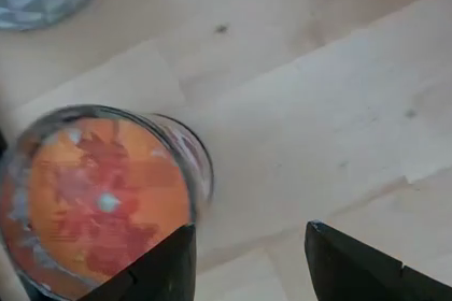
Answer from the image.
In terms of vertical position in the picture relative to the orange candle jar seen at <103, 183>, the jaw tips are further down.
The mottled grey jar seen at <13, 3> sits 6.8 inches from the gripper's fingertips.
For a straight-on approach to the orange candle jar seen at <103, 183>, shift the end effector 2.0 inches to the left and 0.3 inches up.
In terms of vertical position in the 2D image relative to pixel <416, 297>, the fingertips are further up.
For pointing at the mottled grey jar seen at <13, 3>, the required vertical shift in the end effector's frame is up.
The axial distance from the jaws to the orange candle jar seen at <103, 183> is 0.9 inches.
